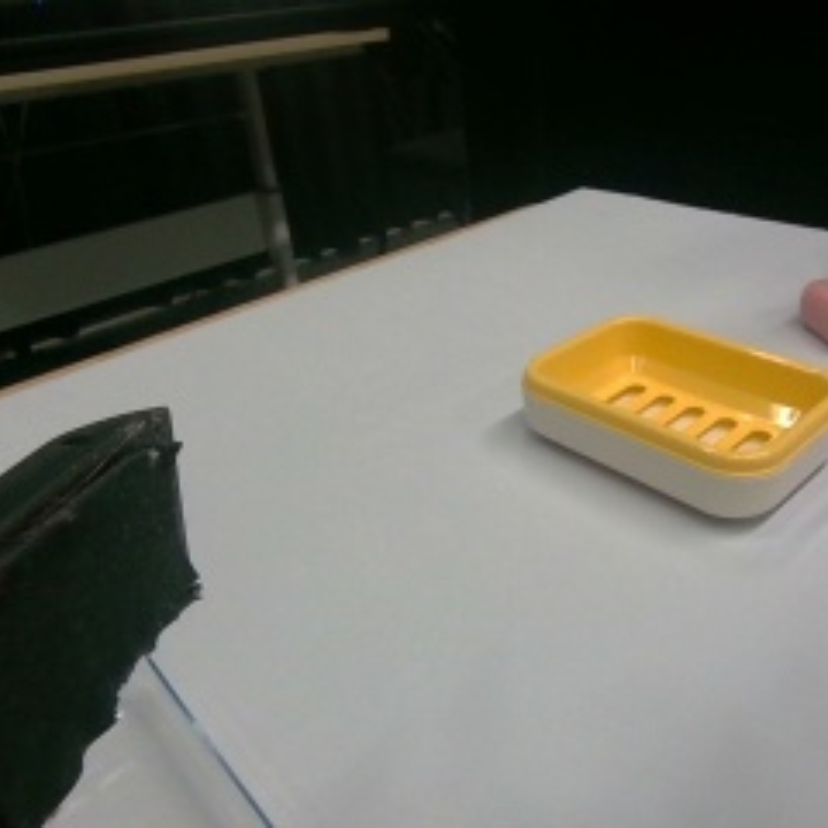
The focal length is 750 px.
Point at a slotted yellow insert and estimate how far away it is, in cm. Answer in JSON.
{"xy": [688, 401], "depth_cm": 37.0}
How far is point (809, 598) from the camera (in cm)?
26.9
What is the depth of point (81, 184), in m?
1.803
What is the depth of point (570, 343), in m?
0.382
